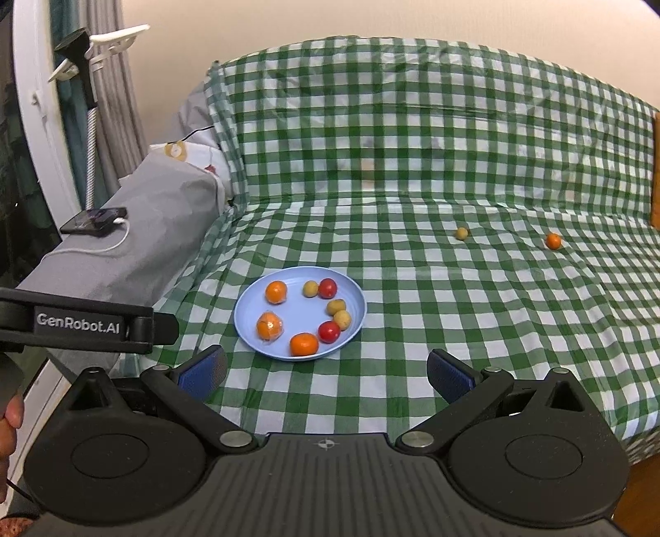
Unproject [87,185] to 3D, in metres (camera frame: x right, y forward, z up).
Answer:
(-0.688, 0.659, 0.261)

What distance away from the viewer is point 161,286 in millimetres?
504

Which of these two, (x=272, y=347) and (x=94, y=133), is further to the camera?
(x=94, y=133)

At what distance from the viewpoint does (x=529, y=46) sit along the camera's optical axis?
0.577 meters

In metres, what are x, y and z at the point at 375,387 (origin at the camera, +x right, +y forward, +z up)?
(0.059, 0.360, -0.136)

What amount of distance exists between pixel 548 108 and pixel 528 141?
0.417 ft

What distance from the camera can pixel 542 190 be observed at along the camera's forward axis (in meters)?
0.678

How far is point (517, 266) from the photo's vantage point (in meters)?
0.519

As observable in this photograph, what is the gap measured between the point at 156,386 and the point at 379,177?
0.760 metres

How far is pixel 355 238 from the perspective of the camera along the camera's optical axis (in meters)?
0.632

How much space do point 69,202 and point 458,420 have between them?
129.2cm

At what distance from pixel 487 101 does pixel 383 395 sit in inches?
28.74

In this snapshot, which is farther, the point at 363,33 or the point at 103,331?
the point at 363,33

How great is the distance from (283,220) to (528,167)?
66.4cm

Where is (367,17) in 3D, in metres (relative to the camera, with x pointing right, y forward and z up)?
(0.116, 0.652, 0.747)

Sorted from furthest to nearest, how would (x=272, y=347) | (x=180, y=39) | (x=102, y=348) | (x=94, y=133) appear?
(x=180, y=39) > (x=94, y=133) > (x=272, y=347) > (x=102, y=348)

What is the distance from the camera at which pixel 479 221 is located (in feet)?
2.132

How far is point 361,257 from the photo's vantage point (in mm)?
579

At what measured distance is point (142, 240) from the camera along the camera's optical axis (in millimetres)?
454

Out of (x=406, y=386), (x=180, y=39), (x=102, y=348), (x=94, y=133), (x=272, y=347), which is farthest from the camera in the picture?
(x=180, y=39)

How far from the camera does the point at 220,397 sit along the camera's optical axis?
14.00 inches

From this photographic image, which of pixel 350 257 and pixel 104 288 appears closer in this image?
pixel 104 288

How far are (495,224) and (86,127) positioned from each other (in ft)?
3.828
